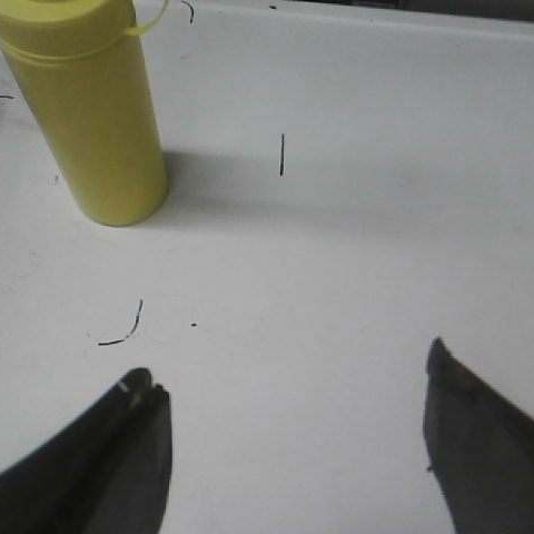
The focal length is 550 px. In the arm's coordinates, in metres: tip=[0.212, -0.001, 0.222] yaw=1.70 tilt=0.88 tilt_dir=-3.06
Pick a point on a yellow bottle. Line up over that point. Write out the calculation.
Yellow bottle: at (72, 52)
Going straight down, the gripper lands at: (275, 505)
Offset right in the image ~ -0.091 m
Offset up in the image ~ 0.163 m
Image right, in the arm's axes = (cos(yaw), sin(yaw)) = (cos(1.70), sin(1.70)) = (-0.129, 0.992)
Image up, in the arm's axes = (-sin(yaw), cos(yaw)) = (-0.992, -0.129)
Move = offset right * image right + offset up * image up = -0.091 * (-0.129, 0.992) + 0.163 * (-0.992, -0.129) = (-0.150, -0.111) m
Goal = tip + move = (0.212, -0.001) + (-0.150, -0.111) = (0.062, -0.112) m
Distance to move = sqrt((-0.150)**2 + (-0.111)**2) = 0.187 m
Lined up before the move (within 0.02 m)? 0.187 >= 0.02, so no
